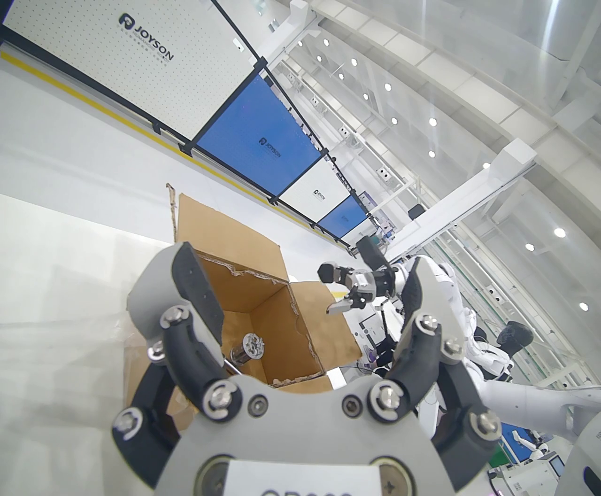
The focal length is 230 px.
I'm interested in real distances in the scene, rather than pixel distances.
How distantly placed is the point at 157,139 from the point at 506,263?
983.6 cm

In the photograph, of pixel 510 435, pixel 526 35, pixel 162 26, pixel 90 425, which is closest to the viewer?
pixel 90 425

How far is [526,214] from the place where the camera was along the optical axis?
6475mm

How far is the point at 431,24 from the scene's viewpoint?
5.949 m

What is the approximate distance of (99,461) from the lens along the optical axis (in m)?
0.244

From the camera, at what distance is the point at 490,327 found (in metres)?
7.240

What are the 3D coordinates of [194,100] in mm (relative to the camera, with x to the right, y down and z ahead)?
(-985, -1297, 1898)

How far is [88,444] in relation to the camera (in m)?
0.248

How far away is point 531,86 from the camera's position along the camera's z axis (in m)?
4.890

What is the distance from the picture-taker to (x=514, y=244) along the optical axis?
23.670 feet

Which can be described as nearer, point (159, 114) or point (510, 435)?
point (159, 114)

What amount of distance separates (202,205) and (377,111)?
32.439ft

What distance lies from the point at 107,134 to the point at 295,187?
2.253m

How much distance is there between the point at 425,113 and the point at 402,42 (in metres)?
2.362

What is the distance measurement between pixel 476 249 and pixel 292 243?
304.24 inches

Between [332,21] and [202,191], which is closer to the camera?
[202,191]

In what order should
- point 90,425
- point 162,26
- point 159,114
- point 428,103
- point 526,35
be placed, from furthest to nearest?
1. point 428,103
2. point 526,35
3. point 159,114
4. point 162,26
5. point 90,425

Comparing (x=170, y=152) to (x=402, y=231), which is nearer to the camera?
(x=170, y=152)

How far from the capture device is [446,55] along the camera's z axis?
6.229m

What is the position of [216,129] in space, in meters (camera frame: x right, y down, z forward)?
(-0.894, -1.180, 2.180)

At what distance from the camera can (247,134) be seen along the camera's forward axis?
237.7cm

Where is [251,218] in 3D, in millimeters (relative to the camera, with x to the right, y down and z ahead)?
(-607, -334, 2513)

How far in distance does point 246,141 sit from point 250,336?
2.429 meters
